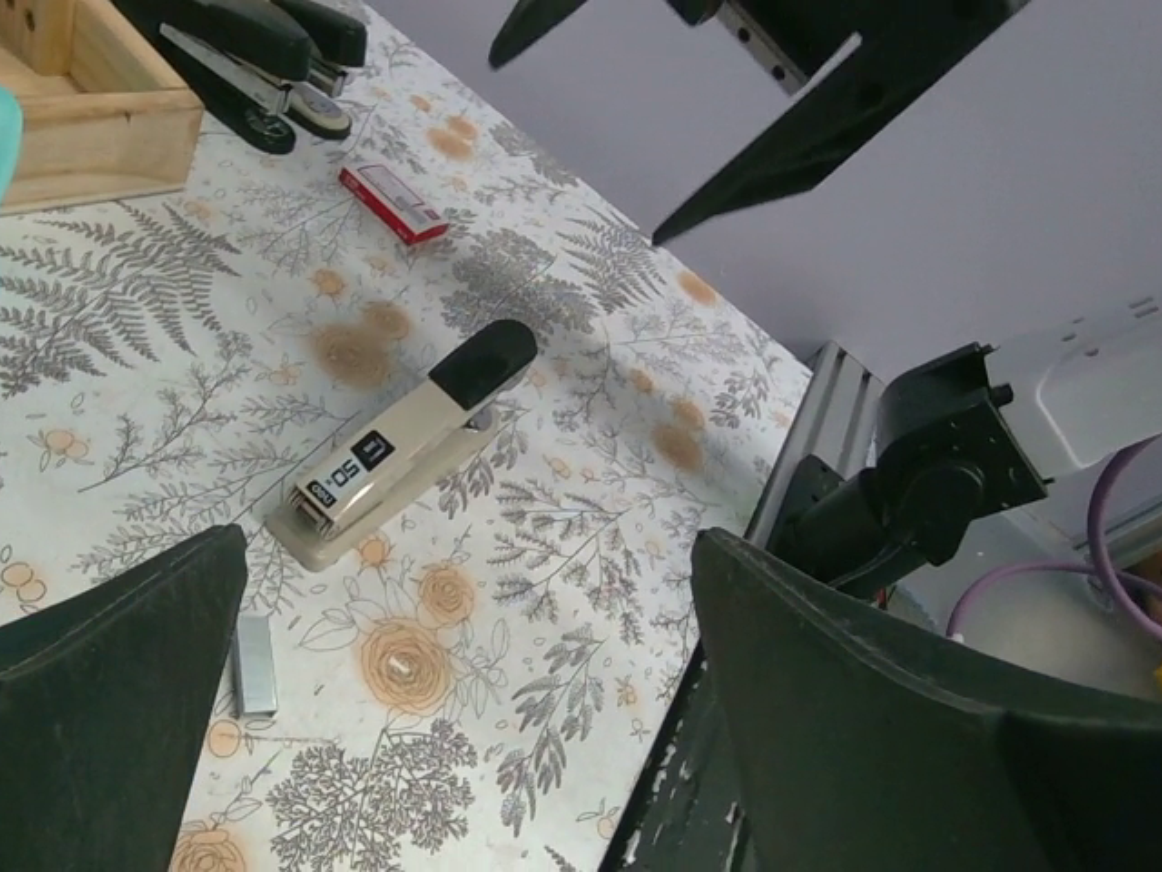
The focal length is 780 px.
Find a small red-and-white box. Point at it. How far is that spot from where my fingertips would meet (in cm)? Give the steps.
Where the fingertips would meet: pixel (470, 543), depth ≈ 14.9 cm
Small red-and-white box: pixel (373, 182), depth ≈ 50.9 cm
Forward = object depth - fingertip depth = 50.9 - 14.9 = 36.0 cm
Right of the fingertips ≈ -6.9 cm
Down from the fingertips ≈ -19.0 cm
Total distance = sqrt(forward^2 + right^2 + down^2) = sqrt(36.0^2 + (-6.9)^2 + (-19.0)^2) = 41.3 cm
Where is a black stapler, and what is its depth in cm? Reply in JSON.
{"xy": [265, 55], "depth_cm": 46.9}
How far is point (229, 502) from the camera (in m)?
0.326
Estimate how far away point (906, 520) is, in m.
0.401
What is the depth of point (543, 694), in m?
0.341
